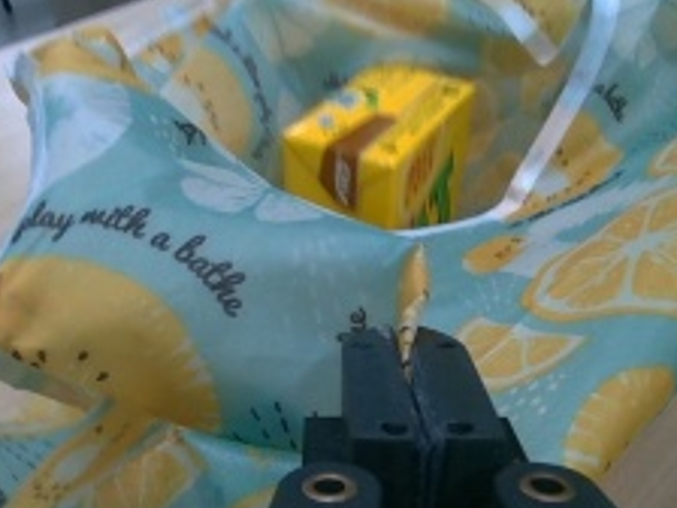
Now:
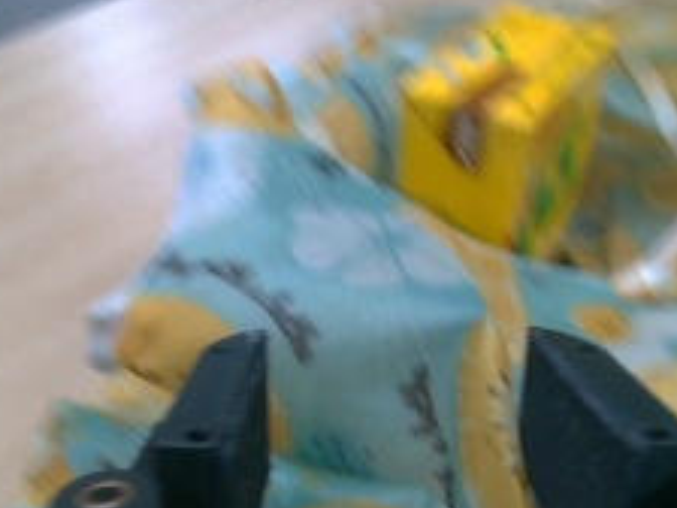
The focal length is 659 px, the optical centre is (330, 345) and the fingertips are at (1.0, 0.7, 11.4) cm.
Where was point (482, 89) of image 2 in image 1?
[353, 131]
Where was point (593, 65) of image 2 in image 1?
[455, 107]
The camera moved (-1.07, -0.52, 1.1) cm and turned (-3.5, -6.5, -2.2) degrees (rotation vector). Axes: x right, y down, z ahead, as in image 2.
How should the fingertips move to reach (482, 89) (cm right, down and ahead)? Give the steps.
Match in image 1: (353, 131)
Lens distortion: small
Without the rotation = (353, 131) rotated by (3.5, 6.5, 2.2) degrees = (439, 85)
Shift in x = 439 − 482 = -43 px
Pixels from centre = 439 − 330 = 109 px
Depth = (focal length × move right − pixels from centre × move ahead) / shift = (659 × (-1.07) − 109 × 1.1) / (-43) = (-705.13 − 119.9) / (-43) = -825.03 / (-43) = 19.2 cm
Right of the camera = (x − centre x) × depth / focal length = (482 − 330) × 19.2 / 659 = 4.4 cm
Down from the camera = (y − centre y) × depth / focal length = (89 − 345) × 19.2 / 659 = -7.5 cm
From the fingertips = (right, down, depth) − fingertips = (4.4, -7.5, 19.2) − (1.0, 0.7, 11.4) = (3.4, -8.2, 7.8) cm
Between the fingers? no
